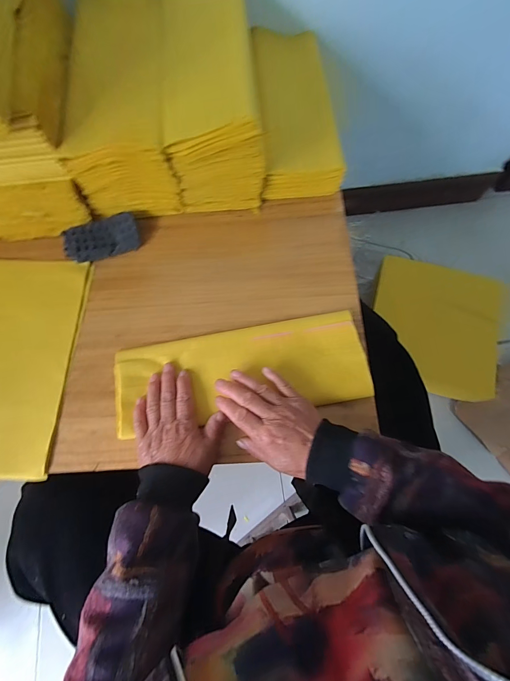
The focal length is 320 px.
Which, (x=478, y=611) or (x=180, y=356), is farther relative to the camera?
(x=180, y=356)

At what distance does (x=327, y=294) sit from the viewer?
447 mm

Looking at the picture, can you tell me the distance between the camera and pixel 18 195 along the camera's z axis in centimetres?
43.9

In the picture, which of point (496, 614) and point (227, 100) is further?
point (227, 100)

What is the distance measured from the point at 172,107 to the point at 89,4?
0.25m

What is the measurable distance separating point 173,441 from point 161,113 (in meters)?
0.41

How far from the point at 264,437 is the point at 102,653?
8.50 inches

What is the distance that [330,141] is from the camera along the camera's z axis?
0.47 meters

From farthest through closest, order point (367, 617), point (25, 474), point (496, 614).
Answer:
point (25, 474) > point (367, 617) > point (496, 614)

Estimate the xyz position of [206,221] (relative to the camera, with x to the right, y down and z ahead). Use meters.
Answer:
(-0.077, -0.186, 0.499)

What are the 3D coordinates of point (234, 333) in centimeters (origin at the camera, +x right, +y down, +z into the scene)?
(-2.9, -1.0, 43.8)

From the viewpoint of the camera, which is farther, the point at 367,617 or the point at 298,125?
the point at 298,125

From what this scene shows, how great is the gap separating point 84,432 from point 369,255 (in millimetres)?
897

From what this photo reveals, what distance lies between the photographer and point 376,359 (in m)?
0.62

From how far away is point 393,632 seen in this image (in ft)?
0.62

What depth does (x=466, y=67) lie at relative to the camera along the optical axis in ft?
3.02

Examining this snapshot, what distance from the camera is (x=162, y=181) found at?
0.44 meters

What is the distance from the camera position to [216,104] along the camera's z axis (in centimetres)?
39.5

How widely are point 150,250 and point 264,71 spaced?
339mm

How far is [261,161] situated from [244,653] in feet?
1.63

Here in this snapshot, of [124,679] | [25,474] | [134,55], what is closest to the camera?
[124,679]

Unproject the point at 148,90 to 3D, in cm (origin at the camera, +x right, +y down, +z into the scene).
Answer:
(-14.0, -33.0, 41.9)

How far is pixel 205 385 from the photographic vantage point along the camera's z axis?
0.41 meters
